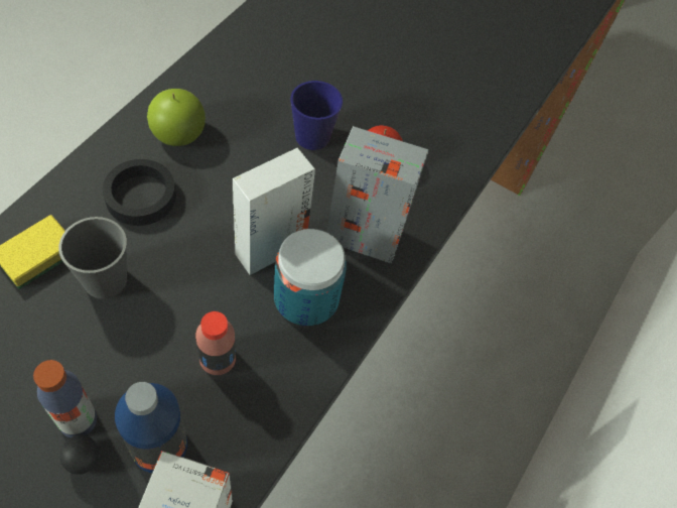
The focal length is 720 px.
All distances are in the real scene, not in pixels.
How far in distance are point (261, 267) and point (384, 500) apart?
2.496 feet

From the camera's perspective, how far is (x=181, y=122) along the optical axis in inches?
39.78

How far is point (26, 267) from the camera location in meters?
0.908

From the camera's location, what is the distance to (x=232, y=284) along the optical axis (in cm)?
95.5

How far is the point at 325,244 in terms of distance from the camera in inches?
34.42

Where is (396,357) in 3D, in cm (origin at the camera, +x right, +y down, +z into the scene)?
(13.4, 24.0, 168.3)

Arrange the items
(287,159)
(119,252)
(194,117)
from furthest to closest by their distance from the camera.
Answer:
(194,117)
(119,252)
(287,159)

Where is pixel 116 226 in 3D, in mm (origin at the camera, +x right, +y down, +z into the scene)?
(-276, -34, 881)

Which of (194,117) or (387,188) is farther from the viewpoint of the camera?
(194,117)

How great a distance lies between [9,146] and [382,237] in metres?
1.351

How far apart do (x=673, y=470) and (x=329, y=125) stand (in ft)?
2.004

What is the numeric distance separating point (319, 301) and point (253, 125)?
0.359 meters

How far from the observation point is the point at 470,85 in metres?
1.194

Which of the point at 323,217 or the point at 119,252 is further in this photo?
the point at 323,217

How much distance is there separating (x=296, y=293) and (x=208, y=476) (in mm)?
247

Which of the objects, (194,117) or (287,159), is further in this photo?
(194,117)

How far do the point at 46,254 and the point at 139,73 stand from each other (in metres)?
1.280

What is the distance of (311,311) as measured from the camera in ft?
2.937

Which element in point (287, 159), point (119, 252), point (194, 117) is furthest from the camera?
point (194, 117)

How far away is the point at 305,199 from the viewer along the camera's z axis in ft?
2.940

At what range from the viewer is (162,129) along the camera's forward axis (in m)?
1.014

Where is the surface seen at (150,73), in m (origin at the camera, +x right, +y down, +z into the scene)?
(-0.549, -0.528, 2.074)

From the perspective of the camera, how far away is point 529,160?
73.23 inches
